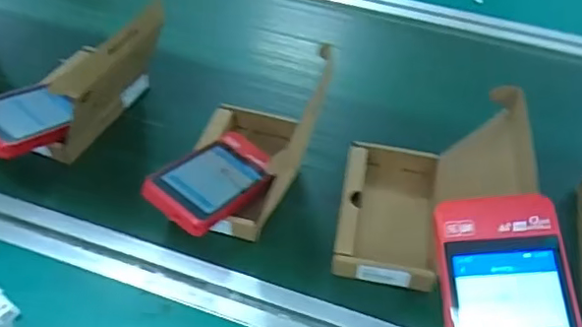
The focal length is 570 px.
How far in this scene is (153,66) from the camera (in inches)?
30.36

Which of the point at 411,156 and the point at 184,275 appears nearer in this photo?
the point at 184,275

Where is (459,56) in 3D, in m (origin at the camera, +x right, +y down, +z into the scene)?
(0.287, -0.182, 0.970)

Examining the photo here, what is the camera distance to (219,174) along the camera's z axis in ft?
1.611

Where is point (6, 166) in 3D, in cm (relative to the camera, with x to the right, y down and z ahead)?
(-27.5, 0.3, 55.1)

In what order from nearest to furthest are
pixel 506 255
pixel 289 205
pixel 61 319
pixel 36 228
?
1. pixel 506 255
2. pixel 61 319
3. pixel 36 228
4. pixel 289 205

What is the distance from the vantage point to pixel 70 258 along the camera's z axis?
1.586 feet

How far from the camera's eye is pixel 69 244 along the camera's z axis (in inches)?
19.41

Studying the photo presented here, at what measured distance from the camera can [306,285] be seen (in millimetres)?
472

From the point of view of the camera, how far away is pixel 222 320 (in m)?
0.436

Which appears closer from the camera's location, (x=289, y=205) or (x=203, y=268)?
(x=203, y=268)

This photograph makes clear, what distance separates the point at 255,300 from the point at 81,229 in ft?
0.571

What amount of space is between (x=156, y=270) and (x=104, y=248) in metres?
0.054

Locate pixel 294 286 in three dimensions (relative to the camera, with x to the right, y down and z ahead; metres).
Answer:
(0.003, 0.101, 0.471)

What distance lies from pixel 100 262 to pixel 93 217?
5.4 cm

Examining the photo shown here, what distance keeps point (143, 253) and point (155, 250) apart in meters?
0.011

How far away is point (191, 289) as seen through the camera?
460 mm

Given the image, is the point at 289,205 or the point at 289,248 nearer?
the point at 289,248

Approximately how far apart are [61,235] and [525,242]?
0.383 metres

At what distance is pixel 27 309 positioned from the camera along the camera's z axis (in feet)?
1.451

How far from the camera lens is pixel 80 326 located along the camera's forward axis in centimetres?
43.4

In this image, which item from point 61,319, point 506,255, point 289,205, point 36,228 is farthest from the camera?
point 289,205

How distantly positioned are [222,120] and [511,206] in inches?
13.01
